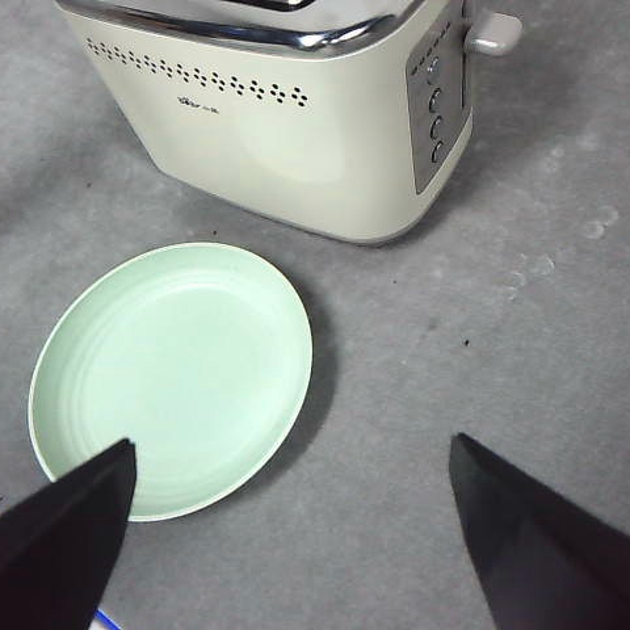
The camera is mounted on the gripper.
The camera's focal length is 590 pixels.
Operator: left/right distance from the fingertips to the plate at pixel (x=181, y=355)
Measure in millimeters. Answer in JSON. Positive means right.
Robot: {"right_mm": -79}
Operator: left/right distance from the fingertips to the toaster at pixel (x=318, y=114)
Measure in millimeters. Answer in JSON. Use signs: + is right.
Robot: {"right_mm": 13}
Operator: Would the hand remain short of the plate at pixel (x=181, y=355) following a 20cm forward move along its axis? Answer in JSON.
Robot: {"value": true}
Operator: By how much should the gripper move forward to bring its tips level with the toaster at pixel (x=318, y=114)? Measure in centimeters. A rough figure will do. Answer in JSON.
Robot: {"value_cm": 23}
